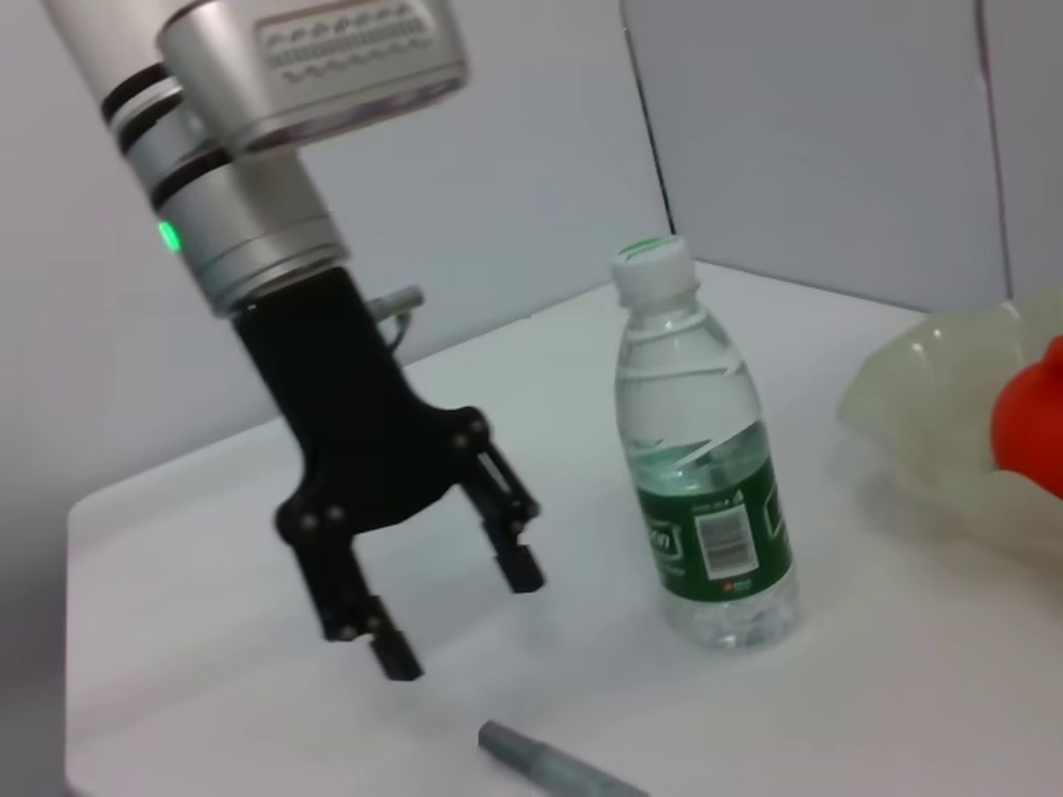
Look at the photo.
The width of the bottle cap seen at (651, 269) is 3.1 centimeters.
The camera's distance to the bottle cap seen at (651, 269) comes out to 38.4 centimeters.
